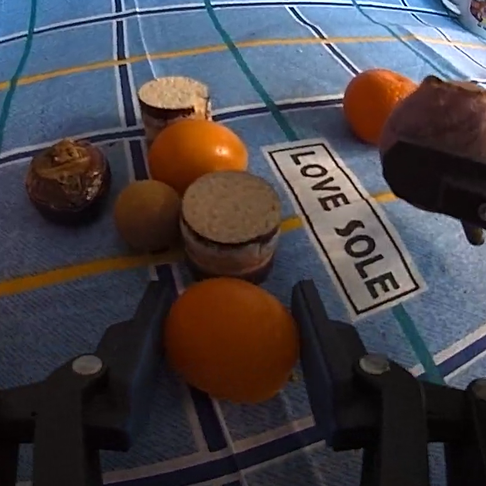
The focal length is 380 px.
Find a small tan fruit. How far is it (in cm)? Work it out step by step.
Location: (148, 206)
Edge pixels: (145, 252), (149, 180)
Size in pixels = √((149 - 145)² + (252 - 180)²) = 72 px
Actual size ≈ 2.6 cm
Distance from the camera = focal length × actual size / size in pixels = 380 × 2.6 / 72 = 13.7 cm
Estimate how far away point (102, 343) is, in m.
0.086
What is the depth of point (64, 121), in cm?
19.5
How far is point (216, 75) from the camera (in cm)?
23.4
